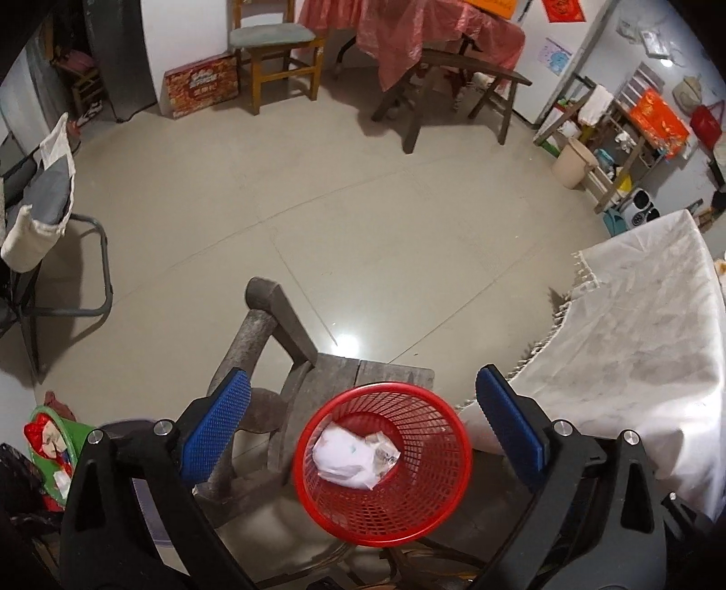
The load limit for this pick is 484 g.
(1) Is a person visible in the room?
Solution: No, nobody is visible.
(2) Less than 0.3 m between the lens and the surface at <298, 363>? Return a boolean.
Solution: False
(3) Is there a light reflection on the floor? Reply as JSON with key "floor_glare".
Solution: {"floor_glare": true}
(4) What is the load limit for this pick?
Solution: 484 g
(5) How much distance separates the camera from the beige bucket at <574, 161>? Answer in m.
Solution: The beige bucket at <574, 161> appears at a camera distance of 1.217 m.
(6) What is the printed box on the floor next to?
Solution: a wooden chair
